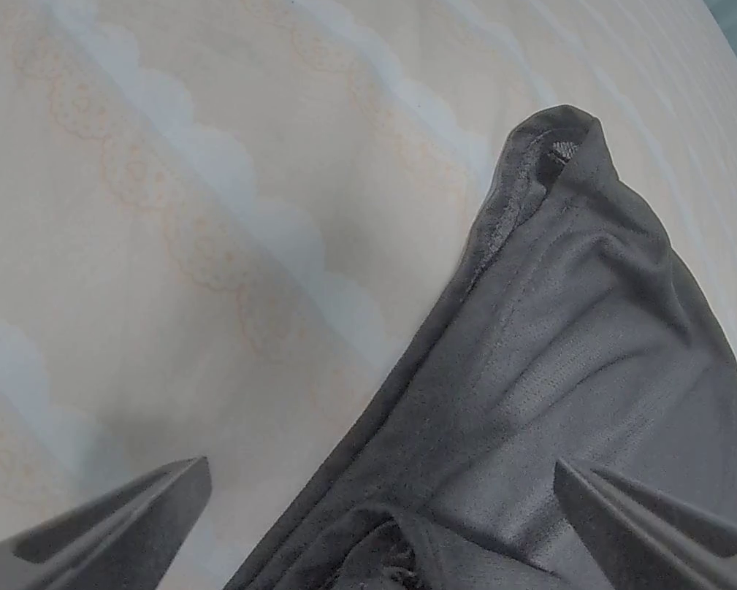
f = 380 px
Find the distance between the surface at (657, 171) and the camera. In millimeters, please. about 209 millimeters
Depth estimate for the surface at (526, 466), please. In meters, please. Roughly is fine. about 0.12 meters
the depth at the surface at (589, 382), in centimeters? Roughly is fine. about 14 centimeters
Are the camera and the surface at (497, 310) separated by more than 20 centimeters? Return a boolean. false
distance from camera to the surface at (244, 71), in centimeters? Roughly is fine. about 11 centimeters
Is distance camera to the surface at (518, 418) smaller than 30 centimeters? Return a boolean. true
